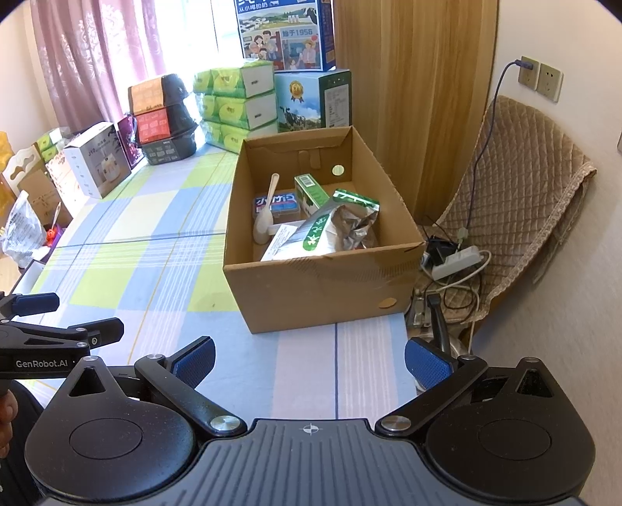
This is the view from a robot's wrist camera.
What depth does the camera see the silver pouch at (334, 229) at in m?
0.36

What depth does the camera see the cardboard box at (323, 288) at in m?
0.32

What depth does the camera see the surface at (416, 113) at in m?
0.76

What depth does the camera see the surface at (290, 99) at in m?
0.64

